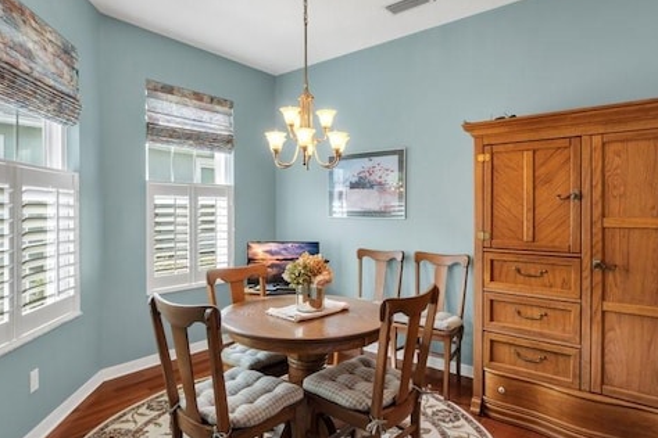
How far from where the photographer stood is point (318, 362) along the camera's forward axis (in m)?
2.31

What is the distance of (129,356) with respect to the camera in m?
3.48

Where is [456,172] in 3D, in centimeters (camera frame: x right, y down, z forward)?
(107, -39, 349)

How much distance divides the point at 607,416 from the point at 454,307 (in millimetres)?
1272

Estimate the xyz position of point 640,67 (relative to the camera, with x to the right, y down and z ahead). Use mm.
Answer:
(2011, -985, 2695)

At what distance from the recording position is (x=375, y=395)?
72.9 inches

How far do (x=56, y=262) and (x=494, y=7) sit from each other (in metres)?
3.73

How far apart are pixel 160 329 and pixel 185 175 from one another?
2.41 meters

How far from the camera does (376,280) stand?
152 inches

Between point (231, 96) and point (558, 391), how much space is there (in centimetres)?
379

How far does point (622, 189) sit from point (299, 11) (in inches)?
101

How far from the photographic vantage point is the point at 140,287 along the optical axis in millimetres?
3544

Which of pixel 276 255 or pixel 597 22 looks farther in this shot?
pixel 276 255

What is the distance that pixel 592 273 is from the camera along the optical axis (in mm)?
2426

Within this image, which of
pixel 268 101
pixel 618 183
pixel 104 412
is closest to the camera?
pixel 618 183

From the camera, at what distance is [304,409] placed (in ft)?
6.88

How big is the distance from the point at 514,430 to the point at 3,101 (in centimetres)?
355

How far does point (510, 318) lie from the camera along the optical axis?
2.72 metres

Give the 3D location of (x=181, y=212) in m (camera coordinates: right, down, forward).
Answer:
(-1.40, -0.06, 3.82)

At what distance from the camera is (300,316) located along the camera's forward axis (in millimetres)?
2235

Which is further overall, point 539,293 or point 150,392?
point 150,392

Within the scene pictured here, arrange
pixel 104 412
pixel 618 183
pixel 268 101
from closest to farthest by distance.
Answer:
1. pixel 618 183
2. pixel 104 412
3. pixel 268 101
